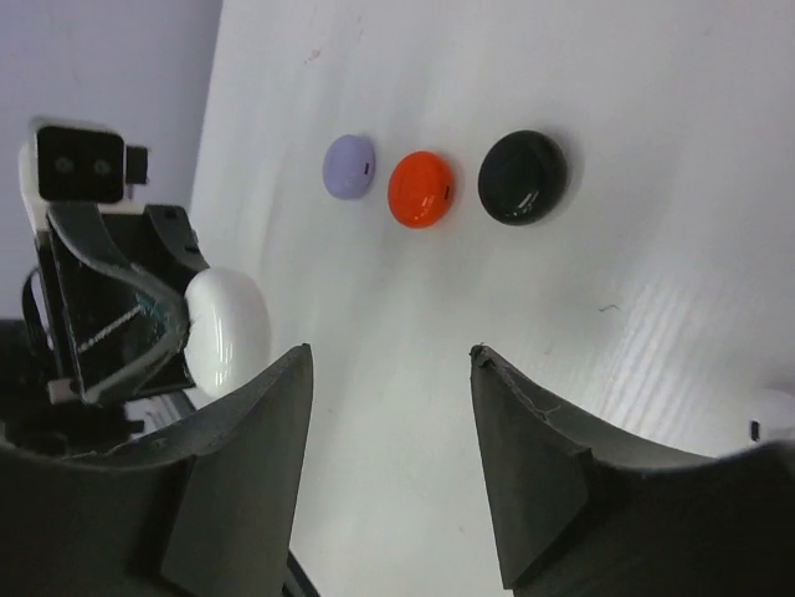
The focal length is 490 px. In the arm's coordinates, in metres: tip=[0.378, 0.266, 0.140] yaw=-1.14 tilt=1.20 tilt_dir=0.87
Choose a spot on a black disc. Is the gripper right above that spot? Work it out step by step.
Black disc: pixel (522, 178)
Where the gripper would land: (584, 355)
Gap right in the picture ~ -0.018 m
Gap up in the picture ~ 0.088 m
Picture right, in the arm's axes = (cos(yaw), sin(yaw)) = (cos(-1.14), sin(-1.14)) = (0.418, -0.909)
Picture up, in the arm's axes = (-sin(yaw), cos(yaw)) = (0.909, 0.418)
Move = gap right * picture right + gap up * picture up = -0.018 * (0.418, -0.909) + 0.088 * (0.909, 0.418) = (0.072, 0.053) m
New position = tip + move = (0.378, 0.266) + (0.072, 0.053) = (0.450, 0.319) m
Length of the move = sqrt(0.072**2 + 0.053**2) = 0.089 m
Lined up (within 0.02 m)? 0.089 >= 0.02, so no
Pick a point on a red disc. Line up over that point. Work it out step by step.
Red disc: pixel (421, 187)
Where the gripper would land: (584, 355)
Gap right in the picture ~ -0.090 m
Gap up in the picture ~ 0.103 m
Picture right, in the arm's axes = (cos(yaw), sin(yaw)) = (cos(-1.14), sin(-1.14)) = (0.418, -0.909)
Picture up, in the arm's axes = (-sin(yaw), cos(yaw)) = (0.909, 0.418)
Move = gap right * picture right + gap up * picture up = -0.090 * (0.418, -0.909) + 0.103 * (0.909, 0.418) = (0.056, 0.125) m
New position = tip + move = (0.378, 0.266) + (0.056, 0.125) = (0.434, 0.391) m
Length of the move = sqrt(0.056**2 + 0.125**2) = 0.137 m
Lined up already (within 0.02 m)? 0.137 >= 0.02, so no
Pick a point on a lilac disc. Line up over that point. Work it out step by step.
Lilac disc: pixel (349, 166)
Where the gripper would land: (584, 355)
Gap right in the picture ~ -0.163 m
Gap up in the picture ~ 0.138 m
Picture right, in the arm's axes = (cos(yaw), sin(yaw)) = (cos(-1.14), sin(-1.14)) = (0.418, -0.909)
Picture up, in the arm's axes = (-sin(yaw), cos(yaw)) = (0.909, 0.418)
Move = gap right * picture right + gap up * picture up = -0.163 * (0.418, -0.909) + 0.138 * (0.909, 0.418) = (0.057, 0.206) m
New position = tip + move = (0.378, 0.266) + (0.057, 0.206) = (0.435, 0.472) m
Length of the move = sqrt(0.057**2 + 0.206**2) = 0.214 m
Lined up already (within 0.02 m)? 0.214 >= 0.02, so no
